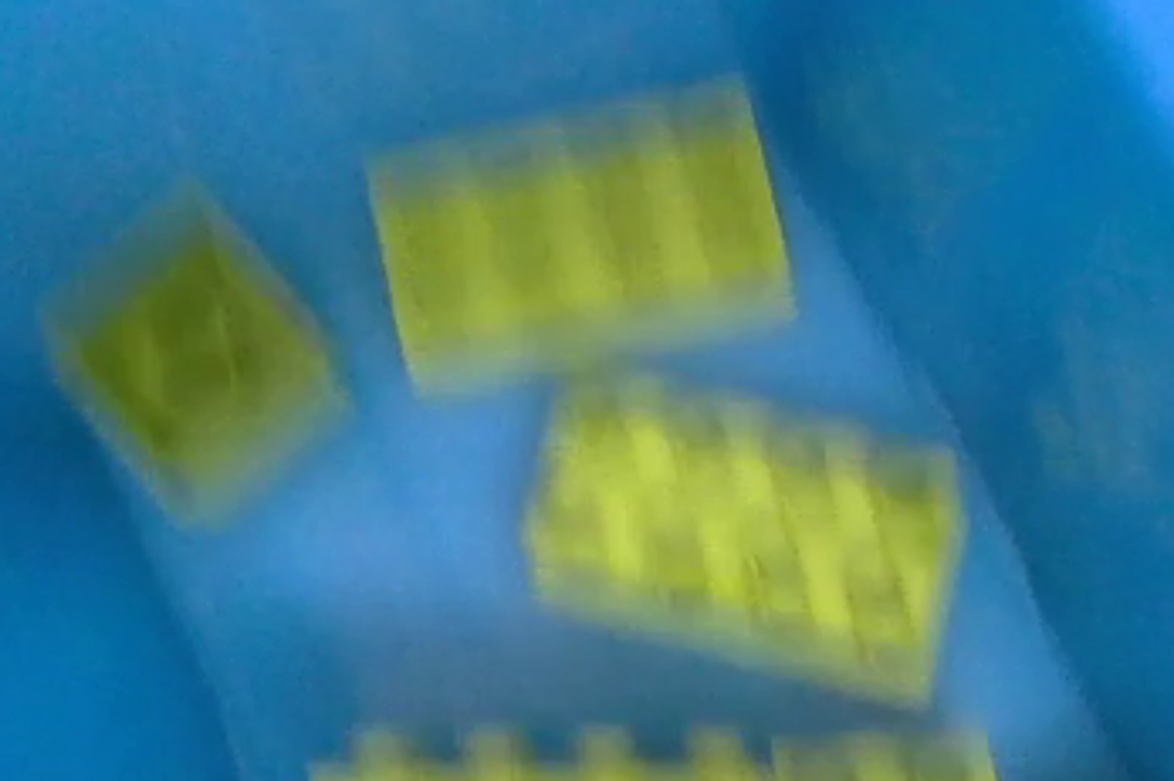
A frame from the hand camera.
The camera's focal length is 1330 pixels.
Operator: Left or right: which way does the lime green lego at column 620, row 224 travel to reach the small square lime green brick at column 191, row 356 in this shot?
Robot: Left.
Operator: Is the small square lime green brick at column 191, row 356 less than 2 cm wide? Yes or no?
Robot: No.
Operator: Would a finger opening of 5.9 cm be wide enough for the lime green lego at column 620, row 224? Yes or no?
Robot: Yes.
